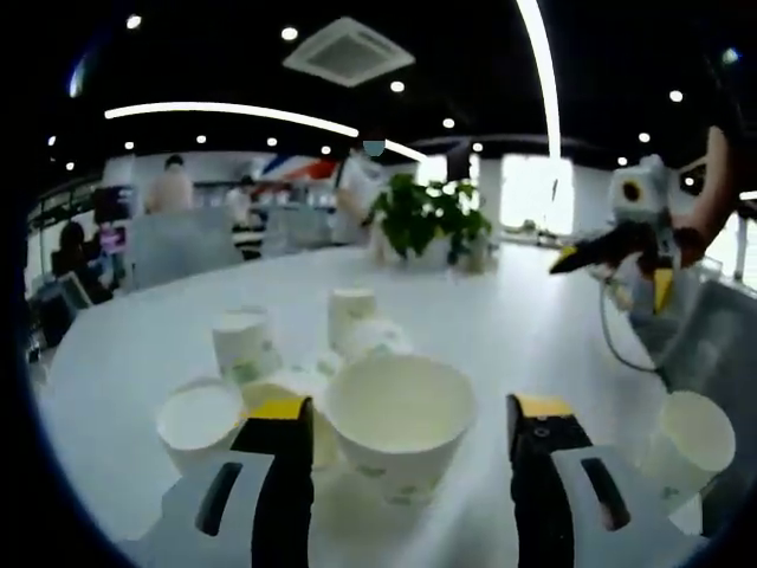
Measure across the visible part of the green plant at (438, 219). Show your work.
Actual span ≈ 38.8 cm
Edge pixels: (371, 212), (490, 225)
Span in the image = √((490 − 371)² + (225 − 212)²) = 120 px
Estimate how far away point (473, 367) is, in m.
0.273
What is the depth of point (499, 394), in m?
0.223
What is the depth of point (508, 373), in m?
0.257
